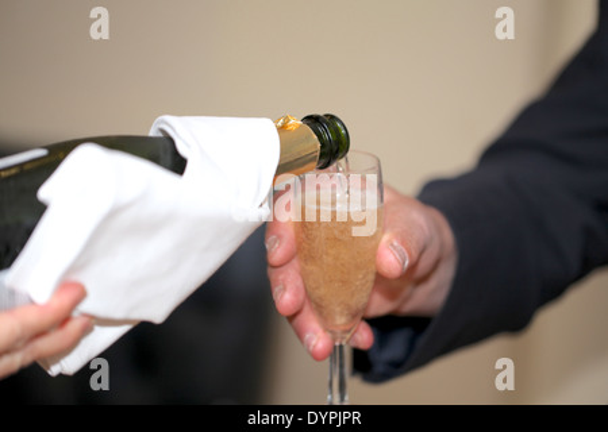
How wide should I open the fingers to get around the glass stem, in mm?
10 mm.
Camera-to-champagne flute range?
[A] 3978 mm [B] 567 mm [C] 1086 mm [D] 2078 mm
[B] 567 mm
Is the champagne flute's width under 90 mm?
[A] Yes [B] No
[A] Yes
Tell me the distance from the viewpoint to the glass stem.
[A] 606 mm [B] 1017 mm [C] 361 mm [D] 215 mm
[A] 606 mm
